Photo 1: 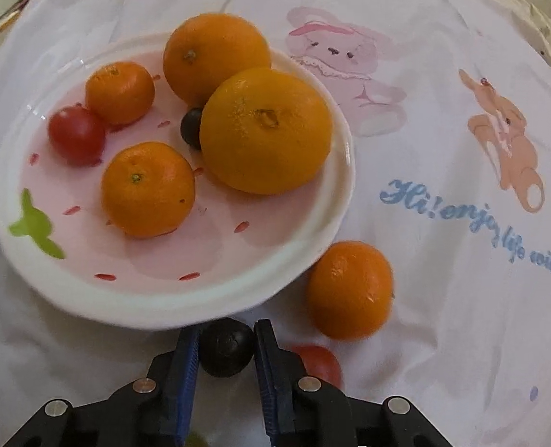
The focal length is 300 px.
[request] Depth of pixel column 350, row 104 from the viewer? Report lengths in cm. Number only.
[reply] 18.0
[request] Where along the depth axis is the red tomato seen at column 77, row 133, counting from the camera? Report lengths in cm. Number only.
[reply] 12.8
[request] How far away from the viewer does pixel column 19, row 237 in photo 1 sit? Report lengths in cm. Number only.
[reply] 10.0
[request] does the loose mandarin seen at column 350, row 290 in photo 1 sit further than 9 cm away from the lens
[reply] Yes.
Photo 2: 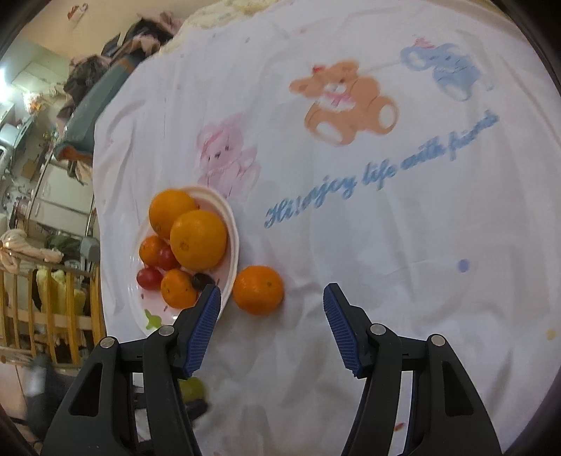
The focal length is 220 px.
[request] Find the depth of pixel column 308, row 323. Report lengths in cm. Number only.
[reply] 16.2
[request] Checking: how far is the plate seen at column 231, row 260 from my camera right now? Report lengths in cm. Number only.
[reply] 20.2
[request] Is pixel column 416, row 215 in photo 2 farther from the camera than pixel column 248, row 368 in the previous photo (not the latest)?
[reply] Yes.
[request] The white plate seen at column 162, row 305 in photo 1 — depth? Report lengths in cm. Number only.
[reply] 10.6
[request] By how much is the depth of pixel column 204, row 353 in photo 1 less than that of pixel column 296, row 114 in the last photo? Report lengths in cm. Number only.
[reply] 10.9
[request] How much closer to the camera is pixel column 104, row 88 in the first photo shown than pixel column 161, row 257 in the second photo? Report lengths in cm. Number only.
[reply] 10.7
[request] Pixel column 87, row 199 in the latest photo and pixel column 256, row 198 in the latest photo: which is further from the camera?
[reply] pixel column 87, row 199 in the latest photo
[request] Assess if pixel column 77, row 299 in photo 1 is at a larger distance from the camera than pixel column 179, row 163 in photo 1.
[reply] No.
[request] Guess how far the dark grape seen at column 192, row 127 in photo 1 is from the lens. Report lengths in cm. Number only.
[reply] 14.8
